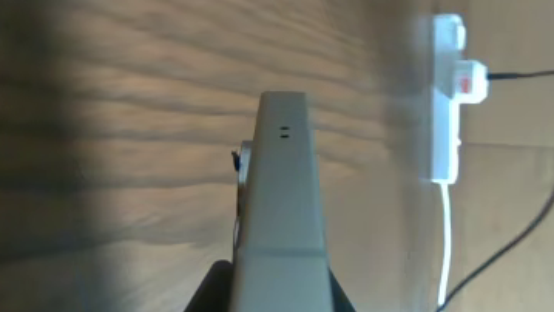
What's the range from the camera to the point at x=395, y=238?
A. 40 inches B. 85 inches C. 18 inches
C. 18 inches
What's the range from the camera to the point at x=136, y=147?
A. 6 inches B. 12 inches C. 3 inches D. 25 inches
A. 6 inches
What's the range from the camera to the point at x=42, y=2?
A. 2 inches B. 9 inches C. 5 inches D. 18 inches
C. 5 inches
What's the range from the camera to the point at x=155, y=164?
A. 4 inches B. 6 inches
B. 6 inches
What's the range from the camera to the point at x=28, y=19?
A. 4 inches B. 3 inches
A. 4 inches
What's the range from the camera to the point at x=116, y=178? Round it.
6 inches
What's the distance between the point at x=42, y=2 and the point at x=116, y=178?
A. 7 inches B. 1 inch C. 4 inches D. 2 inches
D. 2 inches
